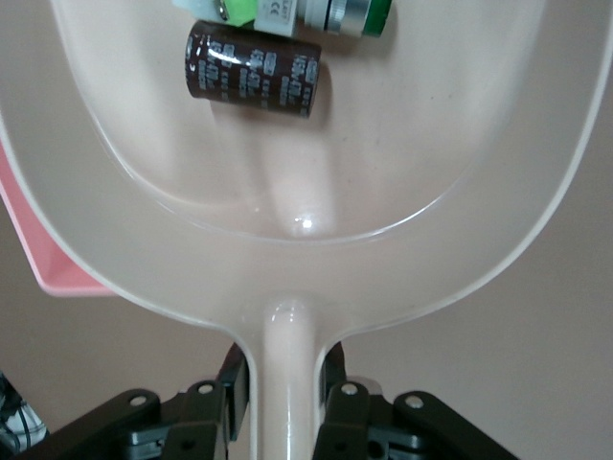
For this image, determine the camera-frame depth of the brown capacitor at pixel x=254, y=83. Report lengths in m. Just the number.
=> 0.155
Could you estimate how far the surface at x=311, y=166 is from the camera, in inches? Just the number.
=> 7.2
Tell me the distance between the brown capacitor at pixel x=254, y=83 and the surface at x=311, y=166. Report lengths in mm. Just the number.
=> 47
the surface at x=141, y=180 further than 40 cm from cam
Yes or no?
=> no
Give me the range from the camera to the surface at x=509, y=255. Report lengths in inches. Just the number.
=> 5.5
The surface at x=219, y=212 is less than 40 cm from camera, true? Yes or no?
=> yes
